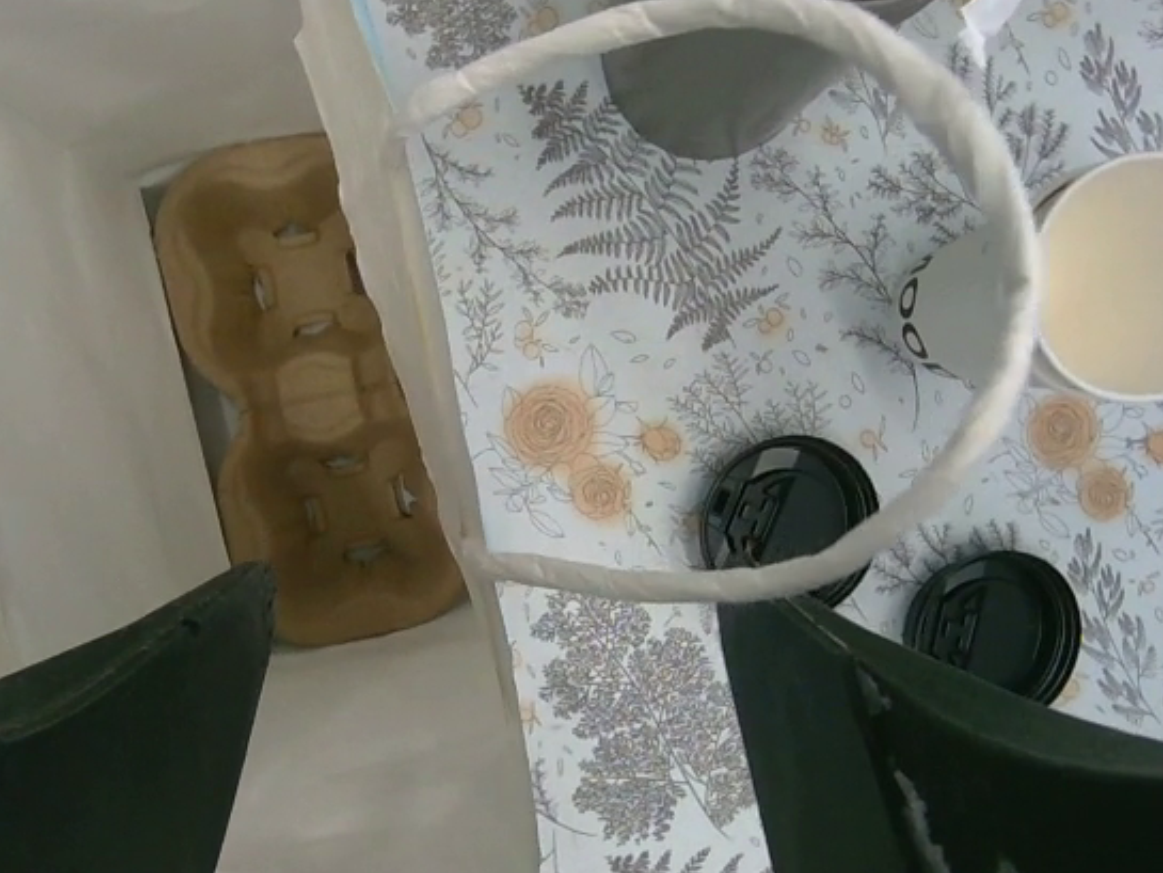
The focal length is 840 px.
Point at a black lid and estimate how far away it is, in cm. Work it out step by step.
Position in the image: (794, 489)
Edges: (700, 519), (868, 477)
Apparent size = √((868 - 700)² + (519 - 477)²) = 173 px
Actual size ≈ 8.4 cm
Depth = focal length · actual size / apparent size = 840 · 8.4 / 173 = 40.8 cm
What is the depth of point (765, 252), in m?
0.414
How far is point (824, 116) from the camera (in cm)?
41.1
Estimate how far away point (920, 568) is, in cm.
43.0
